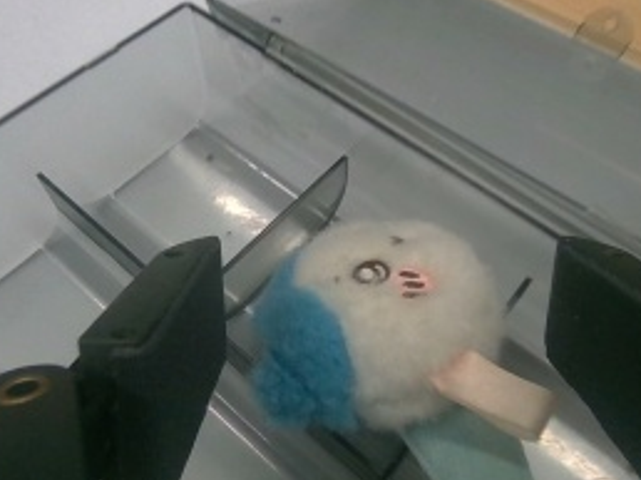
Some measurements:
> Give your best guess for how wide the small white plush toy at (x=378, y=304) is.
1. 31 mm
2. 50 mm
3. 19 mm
2
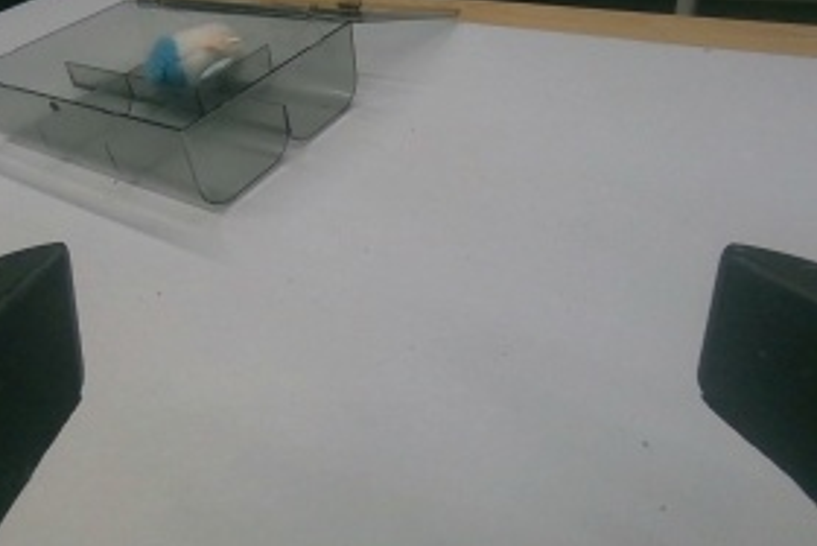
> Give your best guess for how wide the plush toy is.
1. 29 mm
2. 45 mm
1
